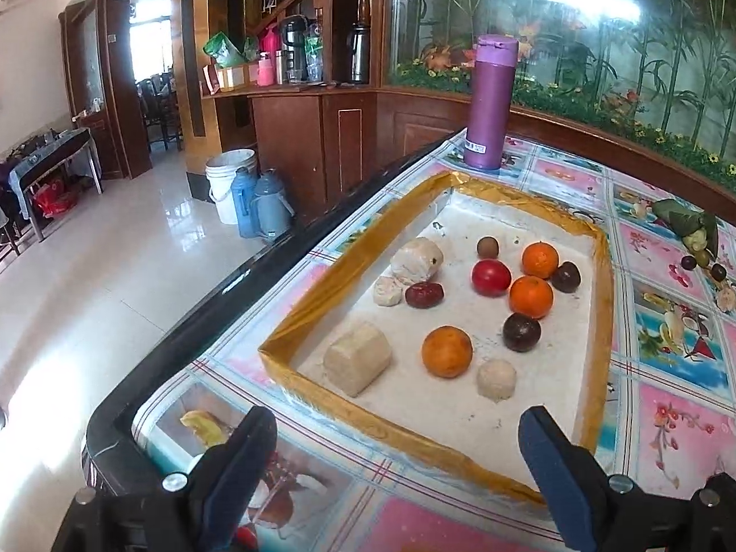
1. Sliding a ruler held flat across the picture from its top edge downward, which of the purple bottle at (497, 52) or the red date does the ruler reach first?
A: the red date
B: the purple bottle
B
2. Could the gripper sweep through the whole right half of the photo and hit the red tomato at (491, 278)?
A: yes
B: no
A
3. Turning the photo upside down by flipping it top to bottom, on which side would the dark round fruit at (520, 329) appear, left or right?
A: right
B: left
A
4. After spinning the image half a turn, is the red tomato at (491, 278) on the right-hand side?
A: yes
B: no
B
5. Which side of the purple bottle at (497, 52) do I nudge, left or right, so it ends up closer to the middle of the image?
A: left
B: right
B
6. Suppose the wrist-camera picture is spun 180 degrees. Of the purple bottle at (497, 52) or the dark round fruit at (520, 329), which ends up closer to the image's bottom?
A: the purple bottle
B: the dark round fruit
A
